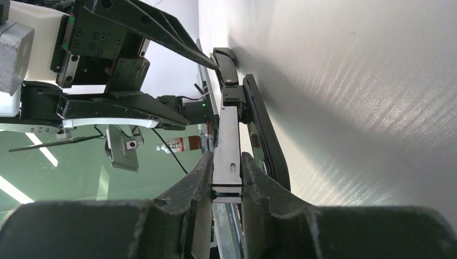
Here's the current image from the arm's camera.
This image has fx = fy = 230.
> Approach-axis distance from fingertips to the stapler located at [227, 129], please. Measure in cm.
The stapler located at [227, 129] is 2.1cm ahead.
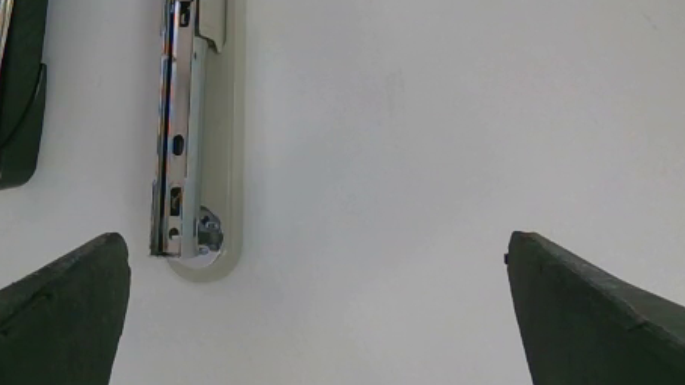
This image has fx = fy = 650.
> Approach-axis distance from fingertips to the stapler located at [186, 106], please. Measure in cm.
The stapler located at [186, 106] is 11.3cm ahead.
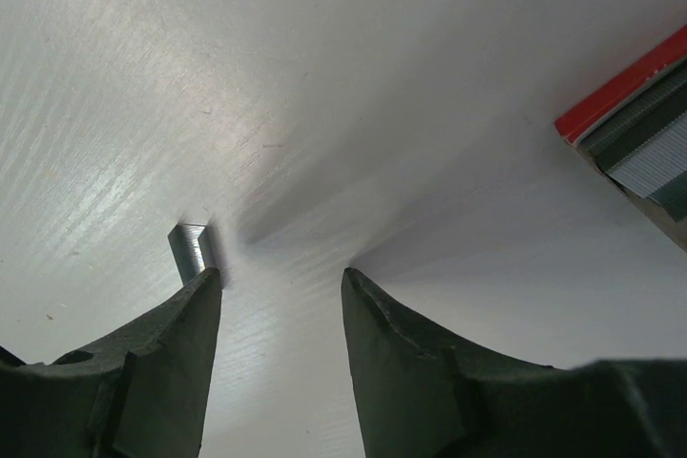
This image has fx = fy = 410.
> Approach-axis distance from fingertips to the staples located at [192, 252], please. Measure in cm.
The staples located at [192, 252] is 1.4cm ahead.
